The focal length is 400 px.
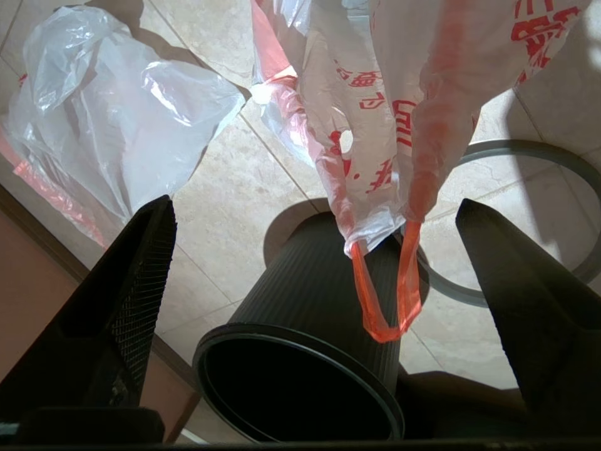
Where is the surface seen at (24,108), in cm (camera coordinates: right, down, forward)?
(-42.1, -17.9, 59.4)

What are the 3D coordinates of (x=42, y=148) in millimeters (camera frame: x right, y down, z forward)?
(-403, -121, 612)

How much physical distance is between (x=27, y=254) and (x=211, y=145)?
55.4 cm

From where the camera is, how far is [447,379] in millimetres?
746

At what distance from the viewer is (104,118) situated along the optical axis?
0.620 meters

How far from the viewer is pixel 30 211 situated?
0.890 metres

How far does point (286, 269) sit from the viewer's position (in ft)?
1.700

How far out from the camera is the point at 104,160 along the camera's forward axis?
67.3cm

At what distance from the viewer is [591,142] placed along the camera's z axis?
1.502 feet

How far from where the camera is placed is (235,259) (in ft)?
2.464

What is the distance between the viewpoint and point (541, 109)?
456 mm

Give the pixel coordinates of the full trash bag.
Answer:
(385, 112)

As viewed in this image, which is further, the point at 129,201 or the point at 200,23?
the point at 129,201

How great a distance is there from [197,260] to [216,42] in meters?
0.414

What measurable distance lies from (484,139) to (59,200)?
62.8 cm

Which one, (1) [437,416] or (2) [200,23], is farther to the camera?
(1) [437,416]

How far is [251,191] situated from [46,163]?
0.325 metres

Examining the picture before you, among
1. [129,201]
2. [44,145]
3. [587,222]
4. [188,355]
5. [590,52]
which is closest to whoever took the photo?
[590,52]
